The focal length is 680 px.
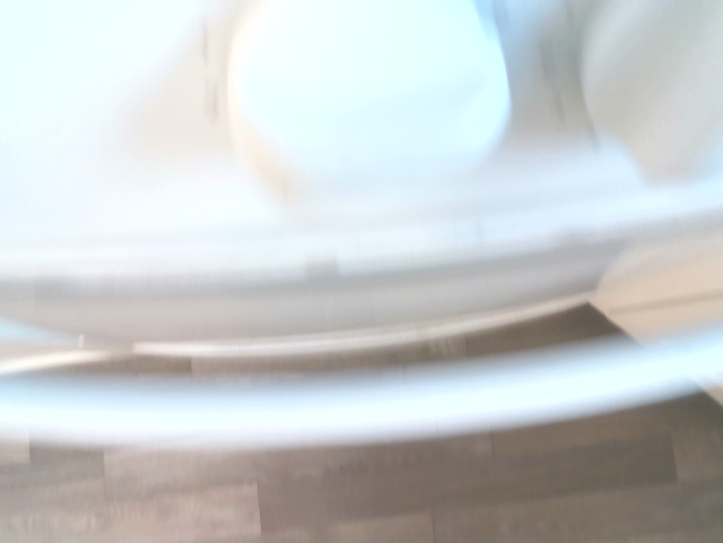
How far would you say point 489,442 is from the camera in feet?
3.366

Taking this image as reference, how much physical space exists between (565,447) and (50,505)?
0.750 metres

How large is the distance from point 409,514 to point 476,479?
111mm

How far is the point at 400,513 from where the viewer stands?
100.7 centimetres

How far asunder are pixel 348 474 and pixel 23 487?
460 millimetres

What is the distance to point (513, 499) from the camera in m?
1.020

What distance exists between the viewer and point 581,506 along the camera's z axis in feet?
3.370

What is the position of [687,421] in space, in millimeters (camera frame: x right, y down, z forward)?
(499, 240, 1064)

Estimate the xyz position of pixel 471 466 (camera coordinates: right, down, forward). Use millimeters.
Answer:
(161, 299, 1020)

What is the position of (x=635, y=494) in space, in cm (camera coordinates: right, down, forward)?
(40.9, 34.5, 103.8)

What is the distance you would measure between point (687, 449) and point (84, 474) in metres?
0.895

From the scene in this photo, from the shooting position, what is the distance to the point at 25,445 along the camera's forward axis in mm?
984

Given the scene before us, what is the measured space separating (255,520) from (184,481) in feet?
0.383

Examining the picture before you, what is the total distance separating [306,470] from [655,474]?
0.526m

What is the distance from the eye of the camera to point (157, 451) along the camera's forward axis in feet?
3.255

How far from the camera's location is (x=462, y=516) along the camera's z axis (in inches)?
39.83

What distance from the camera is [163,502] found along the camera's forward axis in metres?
0.986

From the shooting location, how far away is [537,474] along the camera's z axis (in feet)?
3.370
